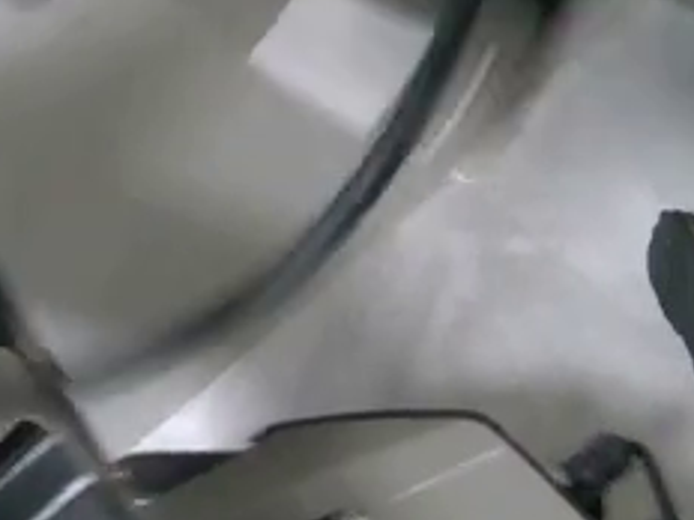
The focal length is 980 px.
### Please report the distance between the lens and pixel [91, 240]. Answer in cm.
It's 83.5 centimetres away.

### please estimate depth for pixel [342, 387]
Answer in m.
0.936 metres from the camera.

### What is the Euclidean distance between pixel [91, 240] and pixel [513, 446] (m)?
Roughly 0.395 metres.

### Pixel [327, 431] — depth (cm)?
It's 73.4 centimetres away.

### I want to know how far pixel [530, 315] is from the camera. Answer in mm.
Somewhere near 880 millimetres.

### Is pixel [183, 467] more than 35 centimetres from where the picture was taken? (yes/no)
Yes.

